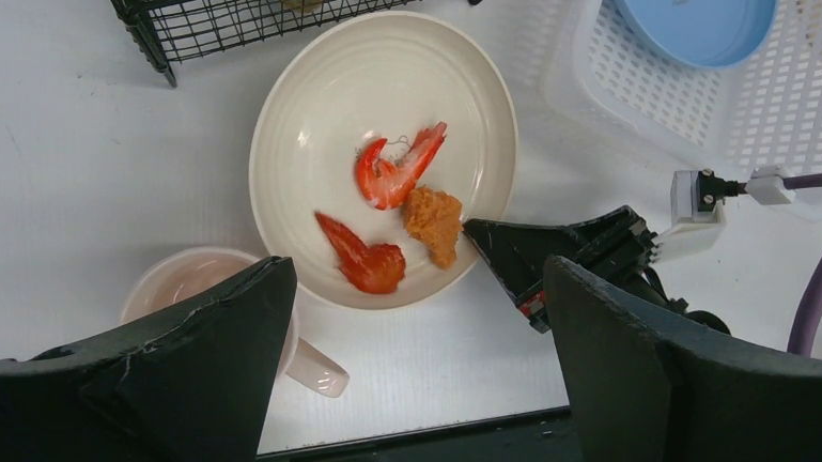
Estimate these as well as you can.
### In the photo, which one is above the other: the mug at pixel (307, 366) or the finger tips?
the finger tips

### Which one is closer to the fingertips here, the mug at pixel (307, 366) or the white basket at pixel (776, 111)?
the mug

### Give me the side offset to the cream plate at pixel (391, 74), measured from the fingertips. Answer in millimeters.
left 23 millimetres

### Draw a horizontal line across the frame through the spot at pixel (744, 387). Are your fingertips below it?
no

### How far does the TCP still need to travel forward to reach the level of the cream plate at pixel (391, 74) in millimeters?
232 millimetres

